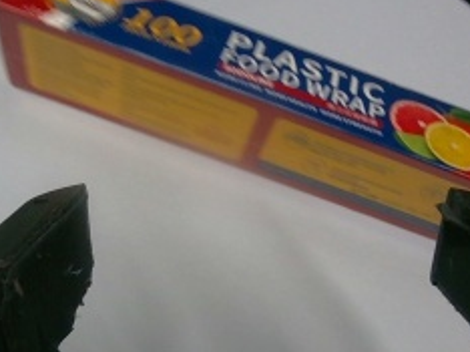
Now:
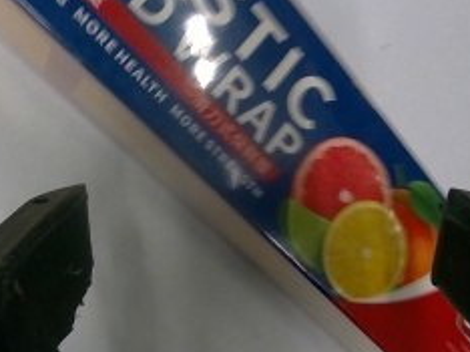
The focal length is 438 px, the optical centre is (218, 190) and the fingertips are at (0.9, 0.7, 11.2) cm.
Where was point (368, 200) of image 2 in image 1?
[435, 123]
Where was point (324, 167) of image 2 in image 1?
[401, 115]
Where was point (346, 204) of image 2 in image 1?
[426, 127]
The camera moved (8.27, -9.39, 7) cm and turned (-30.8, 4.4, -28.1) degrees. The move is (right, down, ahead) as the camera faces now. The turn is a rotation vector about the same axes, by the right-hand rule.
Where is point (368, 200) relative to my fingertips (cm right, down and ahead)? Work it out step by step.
Same point in image 1: (435, 123)
Lens distortion: small
Corrected for the turn = (435, 123) rotated by (30.8, -4.4, 28.1) degrees = (498, -14)
Parallax in y = -14 - 200 = -214 px
Pixels from centre = -14 - 190 = -204 px
Depth = (focal length × move down - pixels from centre × move ahead) / parallax = (438 × (-9.39) - (-204) × 7) / (-214) = (-4112.82 - (-1428)) / (-214) = -2684.82 / (-214) = 12.5 cm
Right of the camera = (x - centre x) × depth / focal length = (368 - 218) × 12.5 / 438 = 4.3 cm
Down from the camera = (y - centre y) × depth / focal length = (200 - 190) × 12.5 / 438 = 0.3 cm
From the fingertips = (right, down, depth) - fingertips = (4.3, 0.3, 12.5) - (0.9, 0.7, 11.2) = (3.4, -0.4, 1.3) cm
If I closed now, would that point be between the fingertips? maybe
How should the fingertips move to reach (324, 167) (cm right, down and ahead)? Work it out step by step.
Same point in image 1: (401, 115)
Lens distortion: small
Corrected for the turn = (401, 115) rotated by (30.8, -4.4, 28.1) degrees = (475, -43)
Parallax in y = -43 - 167 = -210 px
Pixels from centre = -43 - 190 = -233 px
Depth = (focal length × move down - pixels from centre × move ahead) / parallax = (438 × (-9.39) - (-233) × 7) / (-210) = (-4112.82 - (-1631)) / (-210) = -2481.82 / (-210) = 11.8 cm
Right of the camera = (x - centre x) × depth / focal length = (324 - 218) × 11.8 / 438 = 2.9 cm
Down from the camera = (y - centre y) × depth / focal length = (167 - 190) × 11.8 / 438 = -0.6 cm
From the fingertips = (right, down, depth) - fingertips = (2.9, -0.6, 11.8) - (0.9, 0.7, 11.2) = (2.0, -1.3, 0.6) cm
If I closed now, would that point be between the fingertips? maybe
